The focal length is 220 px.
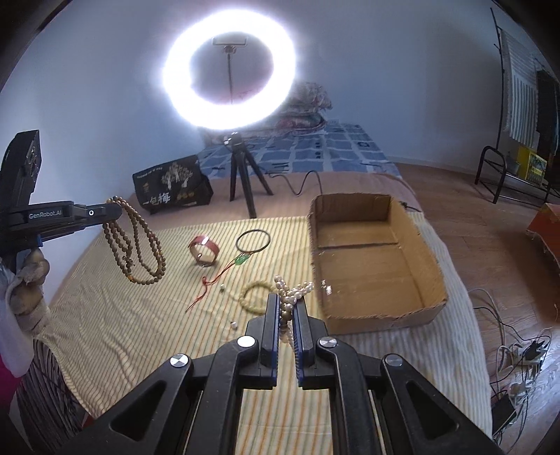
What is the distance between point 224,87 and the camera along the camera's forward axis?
0.350 m

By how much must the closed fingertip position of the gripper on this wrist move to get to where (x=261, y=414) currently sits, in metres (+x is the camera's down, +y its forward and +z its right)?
(0.162, 0.062, -0.024)

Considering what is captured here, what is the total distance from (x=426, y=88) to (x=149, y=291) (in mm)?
2017

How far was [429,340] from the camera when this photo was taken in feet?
0.734

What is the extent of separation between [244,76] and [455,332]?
0.585m

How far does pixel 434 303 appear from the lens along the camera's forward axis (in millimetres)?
231

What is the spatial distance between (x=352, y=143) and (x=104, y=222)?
1082mm

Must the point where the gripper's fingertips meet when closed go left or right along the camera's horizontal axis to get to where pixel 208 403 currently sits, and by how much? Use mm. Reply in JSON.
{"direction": "left", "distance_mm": 20}

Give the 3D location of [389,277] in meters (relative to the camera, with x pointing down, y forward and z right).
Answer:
(0.054, 0.311, 0.172)

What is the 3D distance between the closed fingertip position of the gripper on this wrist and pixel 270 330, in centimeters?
4.6

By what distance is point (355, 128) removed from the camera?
1247mm

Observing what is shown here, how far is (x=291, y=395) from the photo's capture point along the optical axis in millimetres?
207

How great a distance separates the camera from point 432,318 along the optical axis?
22.3cm

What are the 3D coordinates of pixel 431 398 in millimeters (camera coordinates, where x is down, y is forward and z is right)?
(46, 39, 44)

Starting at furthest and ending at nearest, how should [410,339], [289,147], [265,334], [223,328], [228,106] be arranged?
[289,147]
[228,106]
[223,328]
[410,339]
[265,334]

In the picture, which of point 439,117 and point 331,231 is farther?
point 439,117

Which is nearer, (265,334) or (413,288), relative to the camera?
(265,334)

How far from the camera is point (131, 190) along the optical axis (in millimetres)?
707

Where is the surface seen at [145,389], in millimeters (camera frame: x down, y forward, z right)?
(42, 42, -39)

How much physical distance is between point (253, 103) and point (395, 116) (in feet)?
4.980

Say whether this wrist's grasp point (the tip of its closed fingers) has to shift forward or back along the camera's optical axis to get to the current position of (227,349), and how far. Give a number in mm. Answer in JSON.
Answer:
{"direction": "back", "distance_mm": 61}

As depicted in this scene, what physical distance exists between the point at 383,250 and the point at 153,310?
1.382 ft

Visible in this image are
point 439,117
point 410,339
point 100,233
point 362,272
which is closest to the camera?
point 410,339

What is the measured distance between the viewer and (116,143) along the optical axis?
0.574 meters

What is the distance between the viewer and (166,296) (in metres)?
0.336

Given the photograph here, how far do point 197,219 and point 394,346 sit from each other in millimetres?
504

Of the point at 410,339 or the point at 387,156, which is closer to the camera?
the point at 410,339
